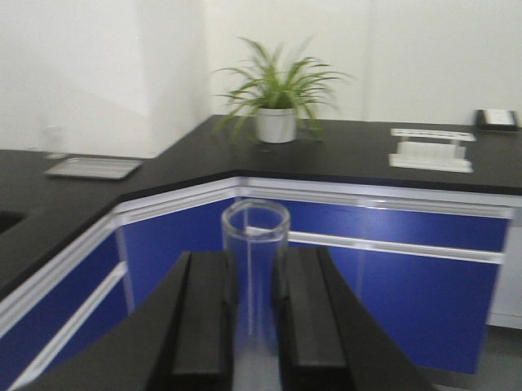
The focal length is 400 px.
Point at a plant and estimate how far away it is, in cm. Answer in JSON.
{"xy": [296, 85], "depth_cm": 144.7}
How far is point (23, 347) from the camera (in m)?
0.76
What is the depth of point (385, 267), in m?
1.26
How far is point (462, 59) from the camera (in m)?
1.65
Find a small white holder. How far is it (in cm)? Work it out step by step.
Location: (441, 156)
Edge pixels: (430, 169), (433, 130)
Span in pixels = √((433 − 430)² + (169 − 130)²) = 39 px
True span ≈ 11.6 cm
Distance from the camera = focal length × true span / span in pixels = 400 × 11.6 / 39 = 119.0 cm
